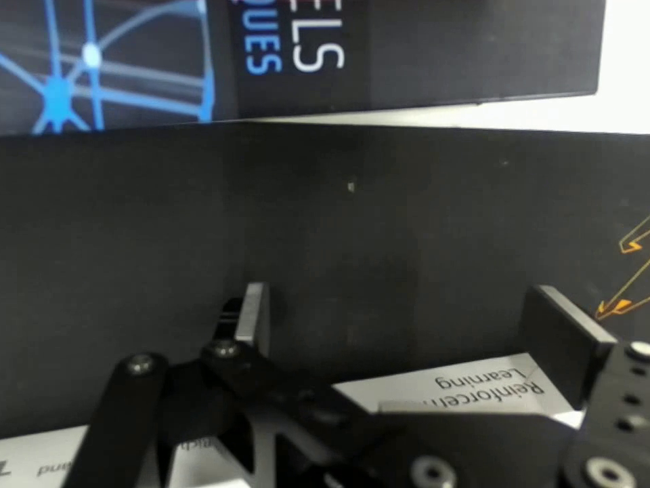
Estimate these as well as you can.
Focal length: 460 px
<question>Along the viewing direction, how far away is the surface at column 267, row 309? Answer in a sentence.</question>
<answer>Along the camera's viewing axis, the surface at column 267, row 309 is 14.8 centimeters out.</answer>
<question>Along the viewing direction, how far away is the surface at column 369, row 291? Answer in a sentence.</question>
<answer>Along the camera's viewing axis, the surface at column 369, row 291 is 17.1 centimeters out.</answer>
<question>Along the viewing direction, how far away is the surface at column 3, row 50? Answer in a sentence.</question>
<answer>Along the camera's viewing axis, the surface at column 3, row 50 is 8.0 centimeters out.</answer>
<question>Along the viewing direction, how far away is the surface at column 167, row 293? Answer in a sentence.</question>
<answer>Along the camera's viewing axis, the surface at column 167, row 293 is 14.8 centimeters out.</answer>
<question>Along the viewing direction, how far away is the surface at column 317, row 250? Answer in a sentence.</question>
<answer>Along the camera's viewing axis, the surface at column 317, row 250 is 16.1 centimeters out.</answer>
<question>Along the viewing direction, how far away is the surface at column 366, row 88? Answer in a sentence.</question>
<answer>Along the camera's viewing axis, the surface at column 366, row 88 is 10.3 centimeters out.</answer>
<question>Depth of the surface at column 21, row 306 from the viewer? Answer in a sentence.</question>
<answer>Relative to the camera, the surface at column 21, row 306 sits at a depth of 13.5 centimeters.</answer>
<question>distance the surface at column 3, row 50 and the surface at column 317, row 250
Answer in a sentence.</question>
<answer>Measured point to point, the surface at column 3, row 50 and the surface at column 317, row 250 are 10.4 centimeters apart.</answer>
